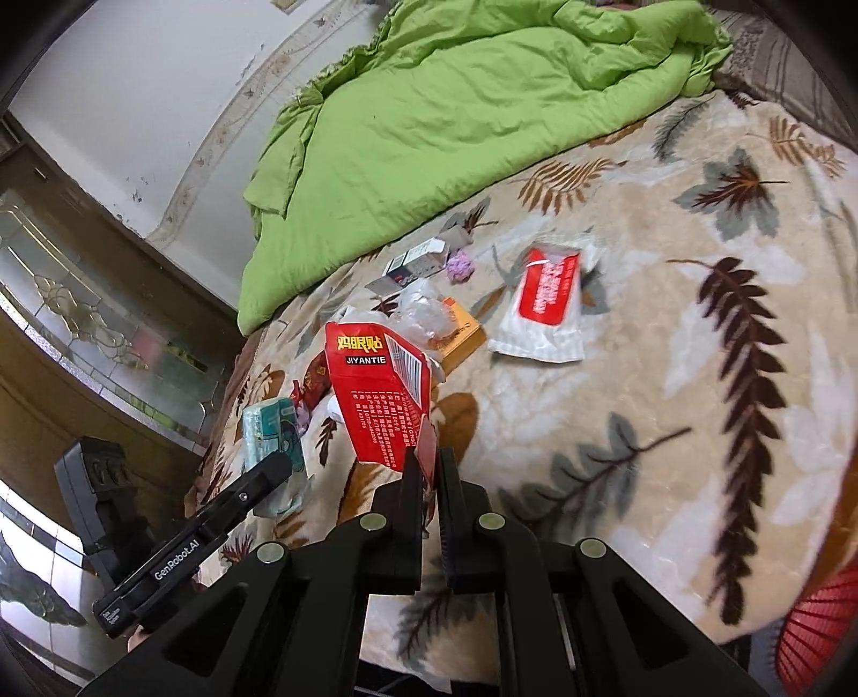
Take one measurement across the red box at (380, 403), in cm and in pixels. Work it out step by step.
Actual size: about 6.3 cm
Edges: (374, 323), (386, 466)
Apparent size = sqrt((386 - 374)^2 + (466 - 323)^2) = 144 px
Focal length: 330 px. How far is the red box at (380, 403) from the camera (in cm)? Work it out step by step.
Distance from the camera = focal length * actual size / apparent size = 330 * 6.3 / 144 = 14.4 cm
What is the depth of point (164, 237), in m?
0.91
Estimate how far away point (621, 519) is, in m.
0.14
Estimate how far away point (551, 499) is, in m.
0.17
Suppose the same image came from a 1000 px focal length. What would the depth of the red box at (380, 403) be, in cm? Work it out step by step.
Distance from the camera = focal length * actual size / apparent size = 1000 * 6.3 / 144 = 43.8 cm
